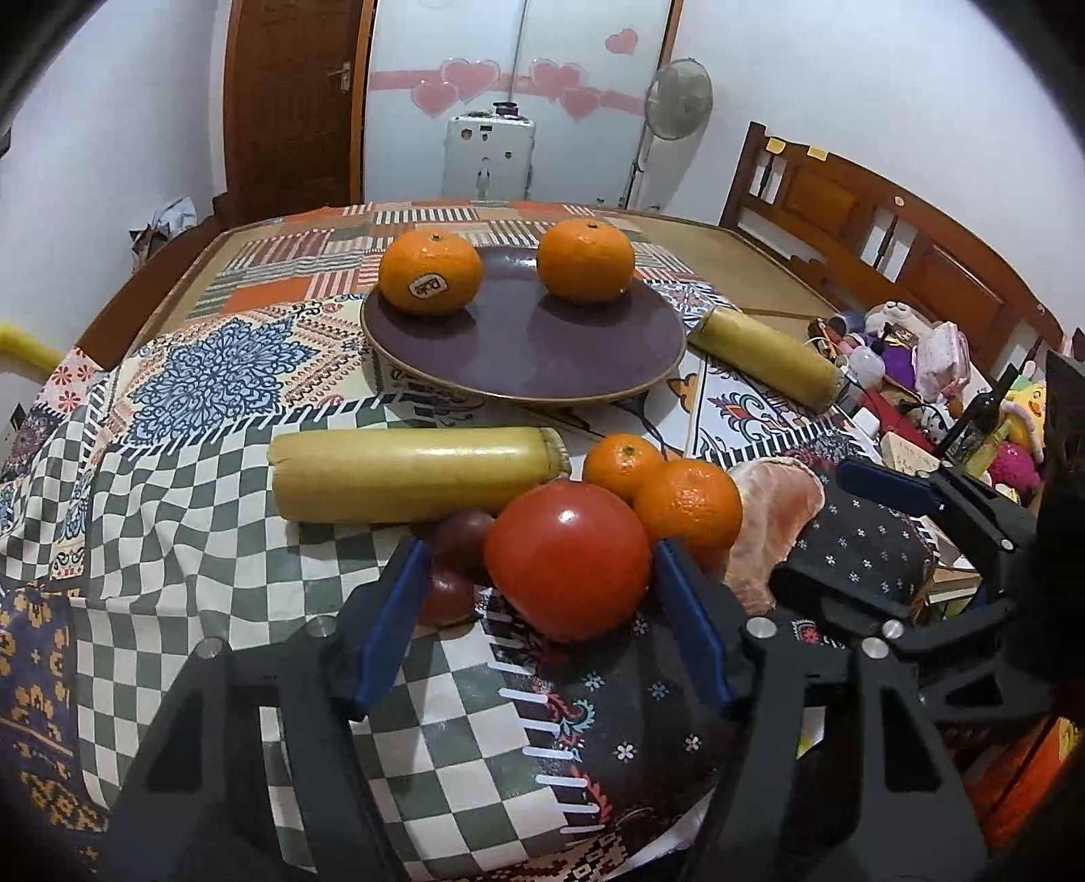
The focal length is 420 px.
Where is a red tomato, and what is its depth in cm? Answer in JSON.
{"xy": [567, 549], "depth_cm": 10.3}
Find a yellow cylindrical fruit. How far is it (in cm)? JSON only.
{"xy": [337, 475], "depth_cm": 12.5}
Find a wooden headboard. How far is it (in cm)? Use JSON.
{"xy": [826, 200], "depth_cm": 101.0}
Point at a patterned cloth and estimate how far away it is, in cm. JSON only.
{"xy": [502, 752], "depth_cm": 9.6}
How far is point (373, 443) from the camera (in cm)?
13.3
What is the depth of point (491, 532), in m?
0.117
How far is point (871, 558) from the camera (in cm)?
16.3
